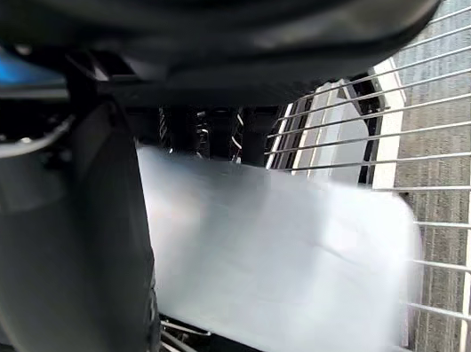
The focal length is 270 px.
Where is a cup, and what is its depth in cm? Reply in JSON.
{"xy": [272, 254], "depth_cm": 10.2}
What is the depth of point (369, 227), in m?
0.097
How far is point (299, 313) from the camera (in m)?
0.097
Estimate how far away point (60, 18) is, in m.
0.048
